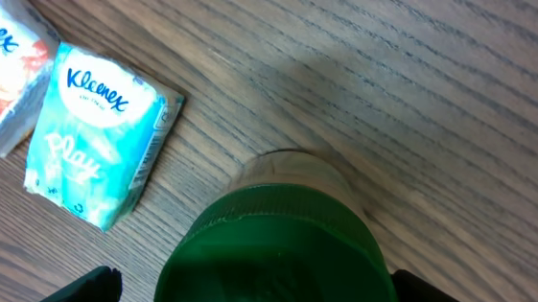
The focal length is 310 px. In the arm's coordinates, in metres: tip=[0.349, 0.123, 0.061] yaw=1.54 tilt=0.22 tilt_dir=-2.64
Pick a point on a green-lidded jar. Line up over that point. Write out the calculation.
Green-lidded jar: at (274, 279)
Spot straight below the gripper: (259, 285)
Error right in the image ≈ 0.006 m
Error up in the image ≈ 0.012 m
Image right, in the arm's axes = (cos(yaw), sin(yaw)) = (cos(1.54), sin(1.54)) = (0.031, 1.000)
Image up, in the arm's axes = (-sin(yaw), cos(yaw)) = (-1.000, 0.031)
Move = error right × image right + error up × image up = 0.006 × (0.031, 1.000) + 0.012 × (-1.000, 0.031) = (-0.012, 0.006) m
Goal = tip + move = (0.349, 0.123) + (-0.012, 0.006) = (0.337, 0.129) m
Length of the move = √((-0.012)² + 0.006²) = 0.013 m
Lined up already (within 0.02 m)? 0.013 < 0.02, so yes
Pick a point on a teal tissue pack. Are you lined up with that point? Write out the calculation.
Teal tissue pack: at (110, 109)
Spot straight below the gripper: (259, 285)
Error right in the image ≈ -0.071 m
Error up in the image ≈ 0.050 m
Image right, in the arm's axes = (cos(yaw), sin(yaw)) = (cos(1.54), sin(1.54)) = (0.031, 1.000)
Image up, in the arm's axes = (-sin(yaw), cos(yaw)) = (-1.000, 0.031)
Move = error right × image right + error up × image up = -0.071 × (0.031, 1.000) + 0.050 × (-1.000, 0.031) = (-0.052, -0.069) m
Goal = tip + move = (0.349, 0.123) + (-0.052, -0.069) = (0.297, 0.054) m
Length of the move = √((-0.052)² + (-0.069)²) = 0.086 m
Lined up (within 0.02 m)? 0.086 ≥ 0.02, so no
